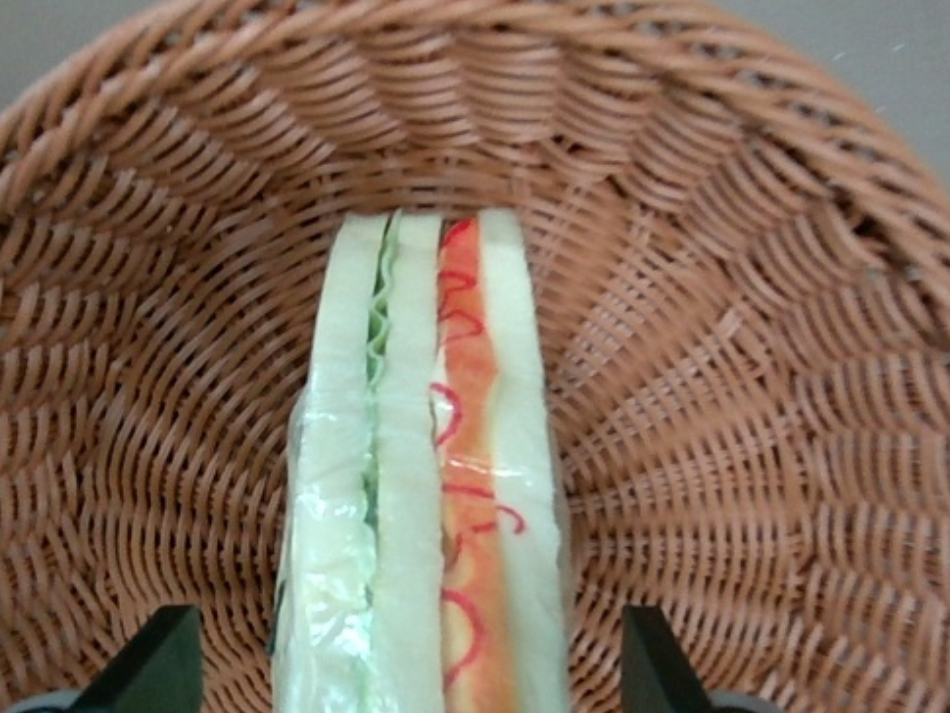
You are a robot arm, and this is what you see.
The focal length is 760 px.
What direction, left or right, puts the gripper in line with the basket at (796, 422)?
Right
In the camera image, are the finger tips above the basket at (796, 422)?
No
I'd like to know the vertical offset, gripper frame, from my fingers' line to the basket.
30mm up
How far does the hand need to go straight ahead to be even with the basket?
Roughly 59mm
